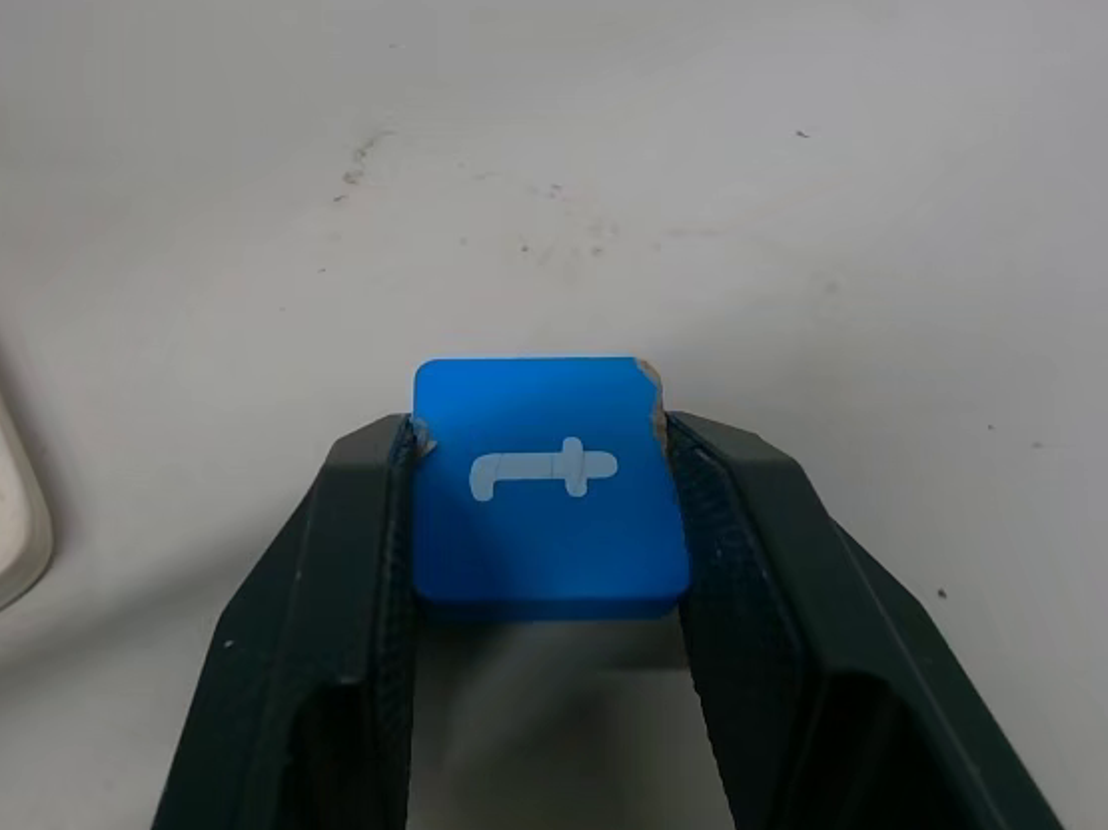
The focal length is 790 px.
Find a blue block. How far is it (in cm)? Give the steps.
Location: (546, 515)
Endpoints: (548, 360), (551, 618)
Size in pixels = sqrt((551 - 548)^2 + (618 - 360)^2) = 258 px
Real size ≈ 3.0 cm
Distance = focal length * real size / size in pixels = 790 * 3.0 / 258 = 9.2 cm
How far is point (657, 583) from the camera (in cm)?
8.5
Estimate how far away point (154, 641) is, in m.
0.090
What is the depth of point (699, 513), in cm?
8.1
